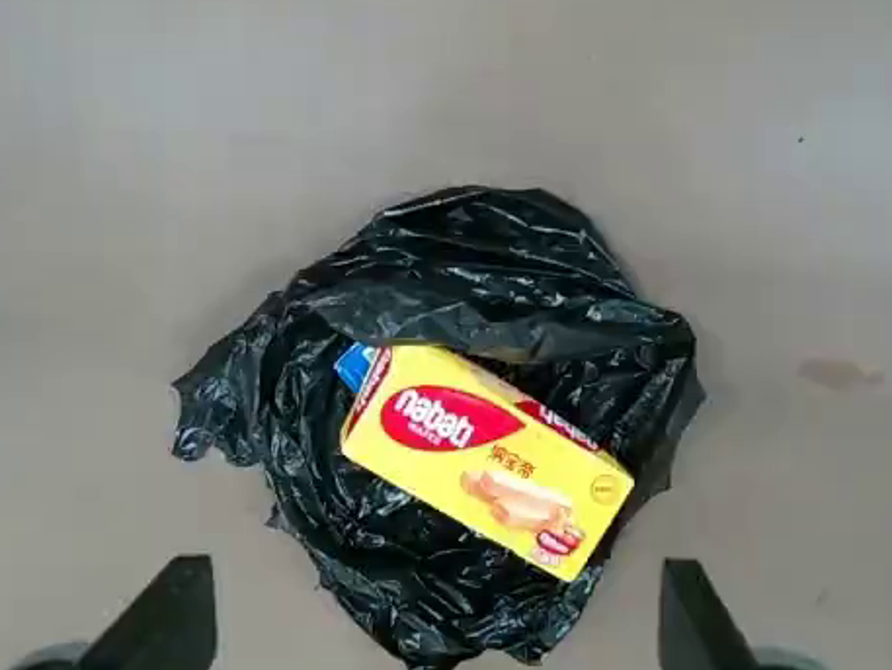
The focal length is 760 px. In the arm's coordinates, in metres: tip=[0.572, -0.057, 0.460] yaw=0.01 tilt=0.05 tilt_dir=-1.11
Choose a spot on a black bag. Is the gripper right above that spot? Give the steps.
Black bag: pixel (502, 276)
Where the gripper would land: (466, 319)
Error right in the image ≈ 0.025 m
Error up in the image ≈ 0.017 m
Image right, in the arm's axes = (cos(yaw), sin(yaw)) = (cos(0.01), sin(0.01)) = (1.000, 0.010)
Image up, in the arm's axes = (-sin(yaw), cos(yaw)) = (-0.010, 1.000)
Move = error right × image right + error up × image up = 0.025 × (1.000, 0.010) + 0.017 × (-0.010, 1.000) = (0.025, 0.017) m
Target = tip + move = (0.572, -0.057) + (0.025, 0.017) = (0.597, -0.040) m
Distance to move = √(0.025² + 0.017²) = 0.030 m
Lined up (within 0.02 m)? 0.030 ≥ 0.02, so no
